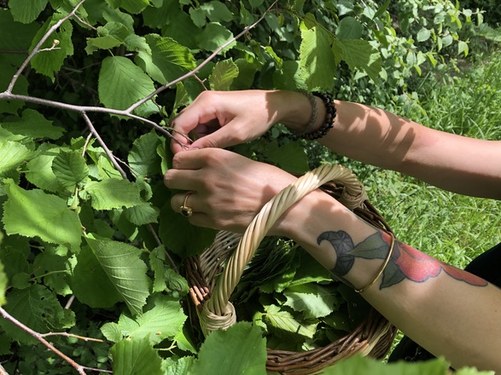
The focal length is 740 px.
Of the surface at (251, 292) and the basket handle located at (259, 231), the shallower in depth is the basket handle located at (259, 231).
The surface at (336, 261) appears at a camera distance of 0.756 m.
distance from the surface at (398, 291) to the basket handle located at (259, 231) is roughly 0.158 m
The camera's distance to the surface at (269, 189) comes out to 0.747 m.
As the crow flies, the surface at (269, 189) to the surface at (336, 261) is 0.101 m.
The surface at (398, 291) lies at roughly 0.741 m from the camera.
